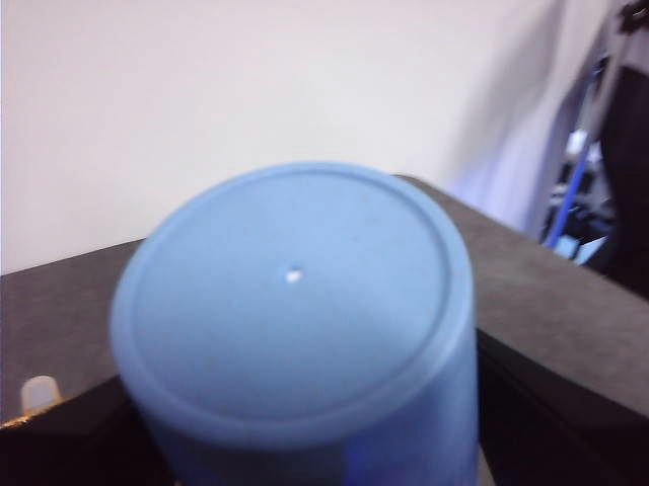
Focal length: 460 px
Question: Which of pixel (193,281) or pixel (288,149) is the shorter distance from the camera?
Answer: Should be pixel (193,281).

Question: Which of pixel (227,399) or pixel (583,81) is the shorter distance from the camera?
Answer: I'd say pixel (227,399).

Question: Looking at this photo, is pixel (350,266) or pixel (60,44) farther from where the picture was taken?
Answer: Pixel (60,44) is further away.

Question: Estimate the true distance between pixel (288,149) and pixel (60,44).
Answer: About 12.9 inches apart.

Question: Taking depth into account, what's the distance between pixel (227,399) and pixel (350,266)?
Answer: 1.1 inches

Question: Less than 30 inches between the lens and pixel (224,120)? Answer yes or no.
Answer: yes

